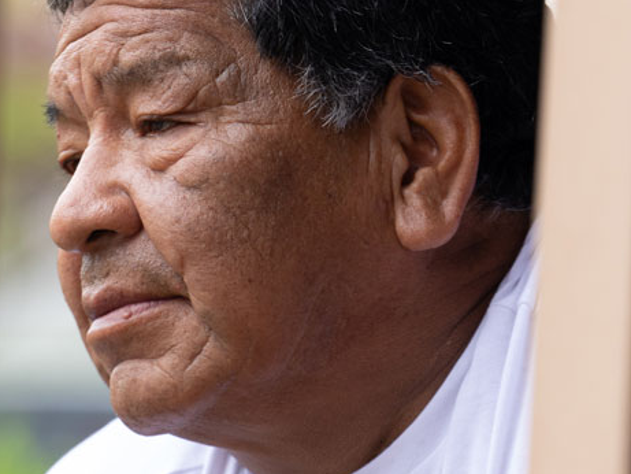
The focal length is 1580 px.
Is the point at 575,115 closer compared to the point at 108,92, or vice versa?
the point at 575,115

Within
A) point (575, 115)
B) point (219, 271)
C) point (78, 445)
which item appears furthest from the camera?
point (78, 445)

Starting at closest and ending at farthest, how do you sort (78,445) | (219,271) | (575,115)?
1. (575,115)
2. (219,271)
3. (78,445)

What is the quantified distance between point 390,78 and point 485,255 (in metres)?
0.19

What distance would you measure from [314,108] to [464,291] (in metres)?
0.22

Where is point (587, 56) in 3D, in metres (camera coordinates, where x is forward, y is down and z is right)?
(0.84, -0.09, 0.14)

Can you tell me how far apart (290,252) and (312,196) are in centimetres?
5

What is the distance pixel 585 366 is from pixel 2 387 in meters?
9.27

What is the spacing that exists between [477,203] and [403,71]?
0.46ft

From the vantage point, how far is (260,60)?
1.29 metres

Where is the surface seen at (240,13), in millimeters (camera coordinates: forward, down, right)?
(1291, -181, -61)

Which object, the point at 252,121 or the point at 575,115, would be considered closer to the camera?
the point at 575,115

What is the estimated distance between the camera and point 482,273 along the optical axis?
1.40 metres

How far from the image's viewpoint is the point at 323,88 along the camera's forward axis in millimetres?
1296

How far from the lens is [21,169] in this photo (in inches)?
410

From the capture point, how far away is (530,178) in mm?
1406

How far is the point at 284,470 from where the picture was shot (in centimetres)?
140

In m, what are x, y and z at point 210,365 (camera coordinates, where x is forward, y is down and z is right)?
(1.25, 0.10, -0.08)

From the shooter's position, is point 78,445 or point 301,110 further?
point 78,445

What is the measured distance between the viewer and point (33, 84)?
35.4ft

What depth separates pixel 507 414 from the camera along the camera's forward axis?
129 centimetres

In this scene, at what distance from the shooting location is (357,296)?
132 centimetres

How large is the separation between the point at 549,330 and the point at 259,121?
0.47m
